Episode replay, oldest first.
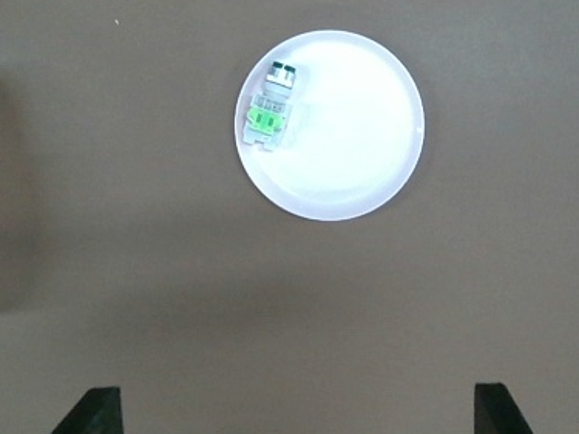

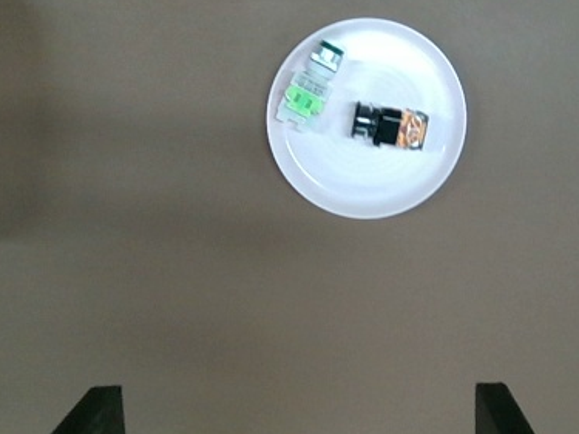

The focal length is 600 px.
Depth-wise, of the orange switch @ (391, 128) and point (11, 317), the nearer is the orange switch @ (391, 128).
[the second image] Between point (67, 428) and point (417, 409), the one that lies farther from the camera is point (417, 409).
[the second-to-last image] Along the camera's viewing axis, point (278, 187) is 24 in out.
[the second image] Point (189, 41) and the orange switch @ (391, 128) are 8 in apart.
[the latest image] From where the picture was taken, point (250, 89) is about 22 in away.
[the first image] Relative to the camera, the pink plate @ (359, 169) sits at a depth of 23 in.
